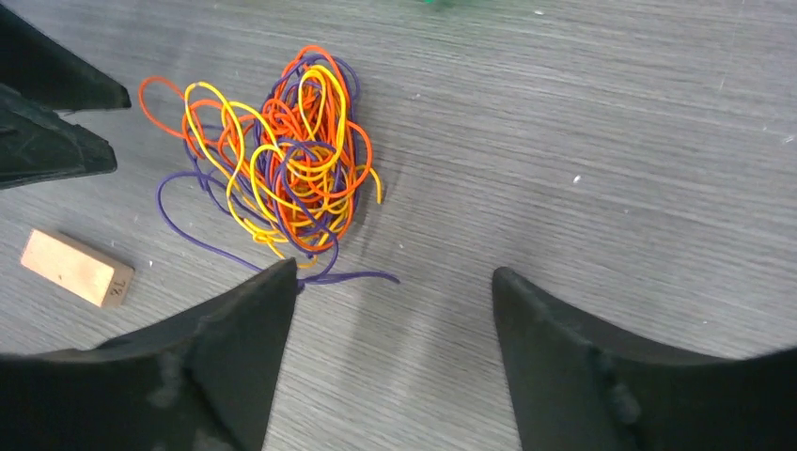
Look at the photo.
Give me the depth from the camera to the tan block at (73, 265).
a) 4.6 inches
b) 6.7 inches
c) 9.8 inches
c
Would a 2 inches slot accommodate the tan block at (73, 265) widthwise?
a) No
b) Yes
b
